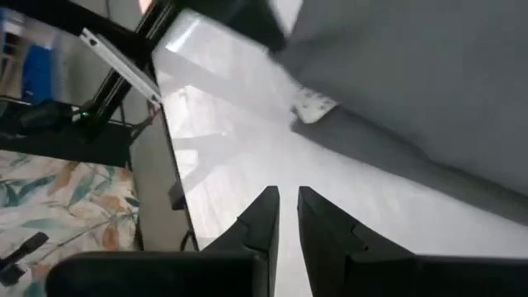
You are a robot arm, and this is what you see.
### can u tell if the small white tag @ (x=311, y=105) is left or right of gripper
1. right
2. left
1. right

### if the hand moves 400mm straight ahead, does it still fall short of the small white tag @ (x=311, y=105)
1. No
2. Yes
1. No

